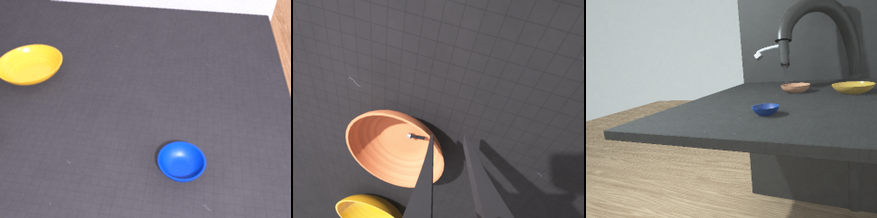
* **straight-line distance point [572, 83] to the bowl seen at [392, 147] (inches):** 8.8
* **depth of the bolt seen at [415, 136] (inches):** 8.3
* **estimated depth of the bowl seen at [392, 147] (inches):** 9.5
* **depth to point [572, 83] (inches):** 5.8
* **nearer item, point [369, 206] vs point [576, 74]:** point [576, 74]
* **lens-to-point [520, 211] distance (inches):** 10.4
